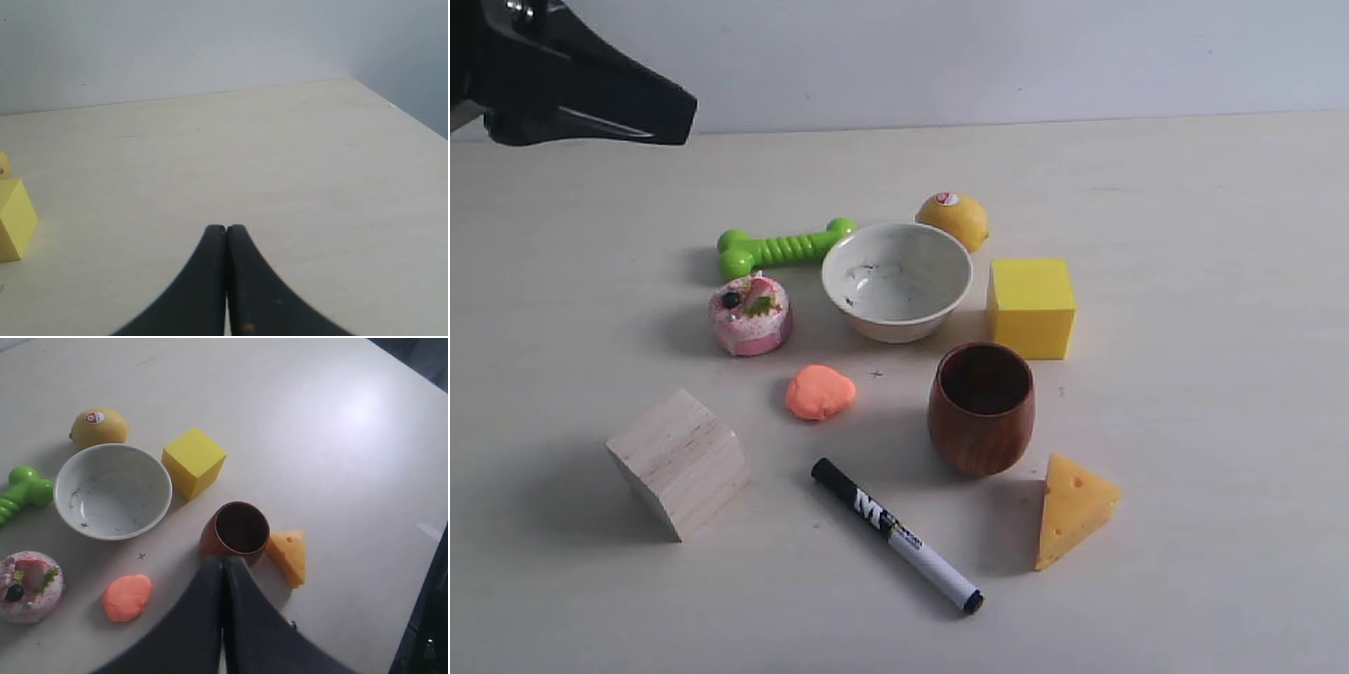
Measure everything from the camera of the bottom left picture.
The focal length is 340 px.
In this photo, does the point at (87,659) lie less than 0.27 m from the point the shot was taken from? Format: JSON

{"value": false}

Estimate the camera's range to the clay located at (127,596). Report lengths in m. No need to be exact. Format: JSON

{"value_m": 0.38}

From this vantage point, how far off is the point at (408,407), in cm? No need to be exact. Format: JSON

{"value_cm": 72}

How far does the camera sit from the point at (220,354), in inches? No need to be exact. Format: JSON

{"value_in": 26}

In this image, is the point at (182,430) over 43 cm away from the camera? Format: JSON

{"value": true}

